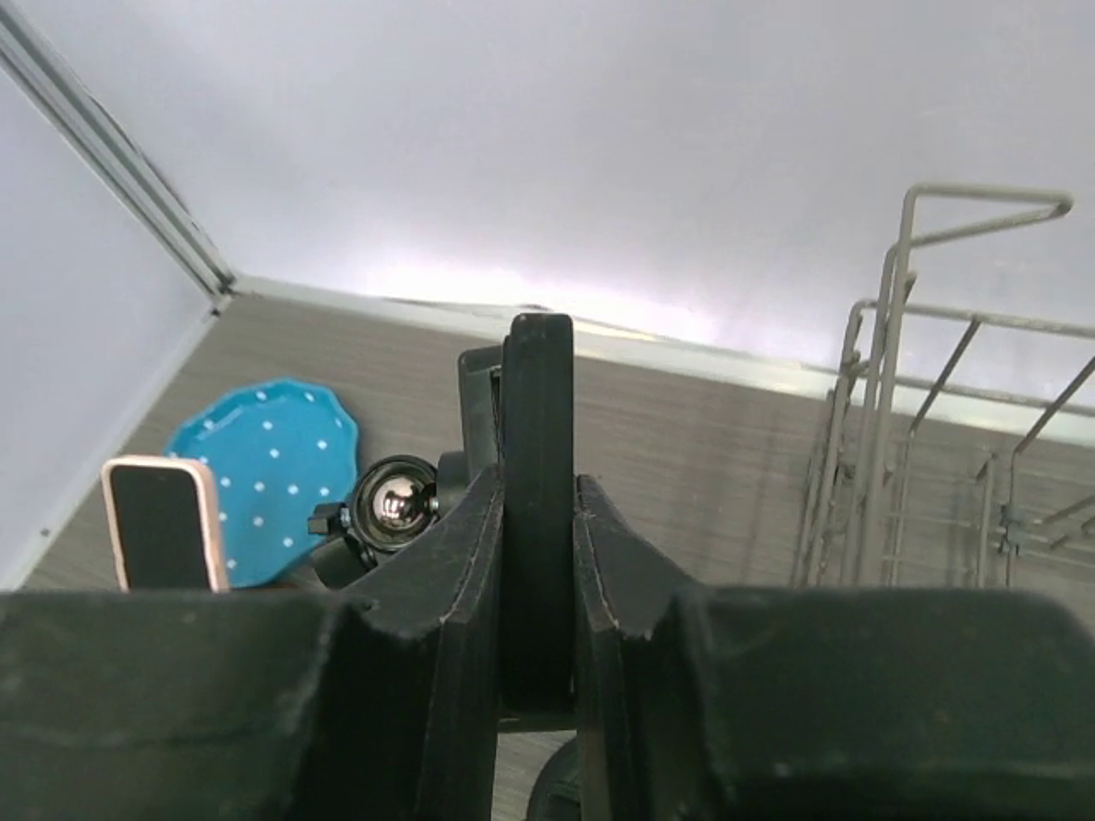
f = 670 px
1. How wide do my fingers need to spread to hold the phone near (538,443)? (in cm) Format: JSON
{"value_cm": 1}
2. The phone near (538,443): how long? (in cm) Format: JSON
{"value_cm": 7}
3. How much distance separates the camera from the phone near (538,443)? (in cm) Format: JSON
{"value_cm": 12}
